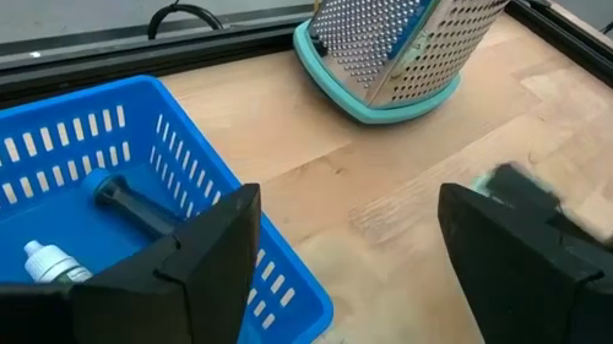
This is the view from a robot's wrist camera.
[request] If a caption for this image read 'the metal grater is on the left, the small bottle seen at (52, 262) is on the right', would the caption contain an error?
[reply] Yes.
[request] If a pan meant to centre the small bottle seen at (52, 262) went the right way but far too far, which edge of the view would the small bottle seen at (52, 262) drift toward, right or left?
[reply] Right.
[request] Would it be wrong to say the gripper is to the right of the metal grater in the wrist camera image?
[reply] Yes.
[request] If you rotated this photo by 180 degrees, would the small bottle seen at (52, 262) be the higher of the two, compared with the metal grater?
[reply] Yes.
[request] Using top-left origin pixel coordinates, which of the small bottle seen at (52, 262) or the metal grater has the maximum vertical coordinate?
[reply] The small bottle.
